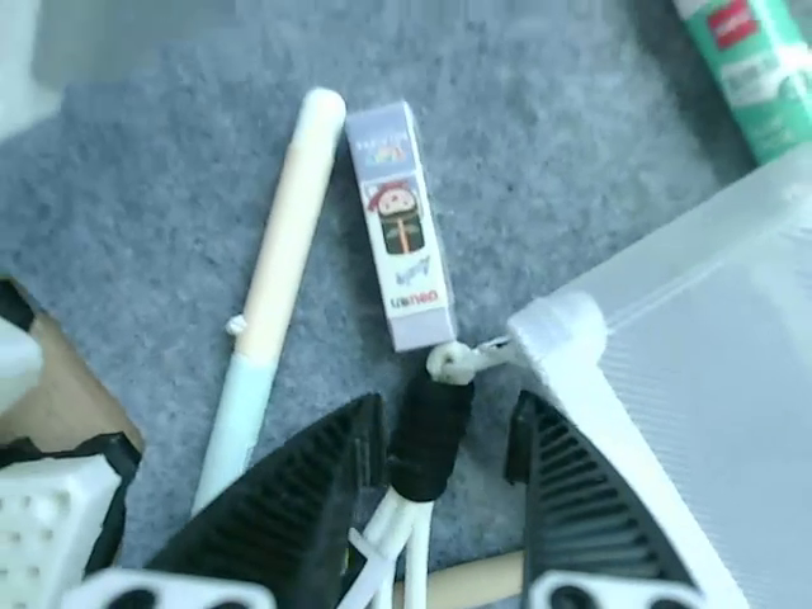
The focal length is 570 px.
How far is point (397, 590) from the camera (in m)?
0.155
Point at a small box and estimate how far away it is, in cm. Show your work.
Position in the image: (407, 250)
Edges: (375, 108), (428, 345)
Apparent span = sqrt((428 - 375)^2 + (345 - 108)^2) = 243 px
Physical span ≈ 6.0 cm
Depth = focal length * physical span / apparent span = 570 * 6.0 / 243 = 14.1 cm
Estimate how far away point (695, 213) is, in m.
0.151
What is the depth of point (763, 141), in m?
0.145
